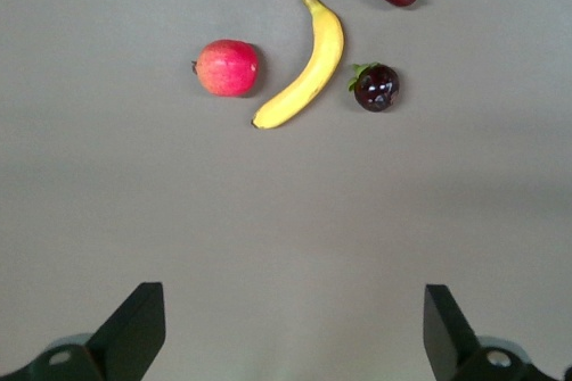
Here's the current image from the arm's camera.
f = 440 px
the banana at pixel 304,72 separation from fingertips - 44.1cm
